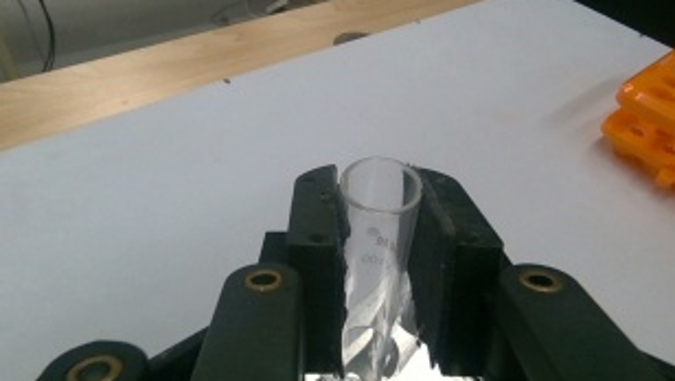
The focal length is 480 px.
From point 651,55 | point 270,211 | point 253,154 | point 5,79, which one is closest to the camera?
point 270,211

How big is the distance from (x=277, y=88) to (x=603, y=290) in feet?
0.779

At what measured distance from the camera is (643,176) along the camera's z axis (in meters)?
0.321

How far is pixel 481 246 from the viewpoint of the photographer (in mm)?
79

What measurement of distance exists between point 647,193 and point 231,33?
346mm

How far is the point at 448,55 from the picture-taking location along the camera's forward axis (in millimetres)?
403

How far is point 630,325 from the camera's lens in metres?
0.236

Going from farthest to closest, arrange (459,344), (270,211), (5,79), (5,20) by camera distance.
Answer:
(5,79) > (5,20) > (270,211) > (459,344)

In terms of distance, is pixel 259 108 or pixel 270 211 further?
pixel 259 108

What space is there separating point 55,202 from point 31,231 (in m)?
0.020

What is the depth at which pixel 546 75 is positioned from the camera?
40.1cm

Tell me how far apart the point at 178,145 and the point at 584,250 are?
0.792 feet

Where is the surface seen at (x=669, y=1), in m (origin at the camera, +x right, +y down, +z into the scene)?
(0.648, -0.371, 0.951)

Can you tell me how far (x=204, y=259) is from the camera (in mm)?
229

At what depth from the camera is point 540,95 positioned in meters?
0.378

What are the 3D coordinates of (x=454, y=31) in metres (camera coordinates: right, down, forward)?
(0.106, -0.144, 0.436)

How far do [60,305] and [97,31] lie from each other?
1.629m

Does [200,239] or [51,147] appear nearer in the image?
[200,239]

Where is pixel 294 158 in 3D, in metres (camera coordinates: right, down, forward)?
(-0.026, -0.019, 0.289)

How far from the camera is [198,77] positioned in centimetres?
36.9

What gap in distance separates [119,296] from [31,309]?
1.41 inches

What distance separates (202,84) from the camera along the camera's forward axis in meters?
0.363

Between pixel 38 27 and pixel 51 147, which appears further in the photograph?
pixel 38 27
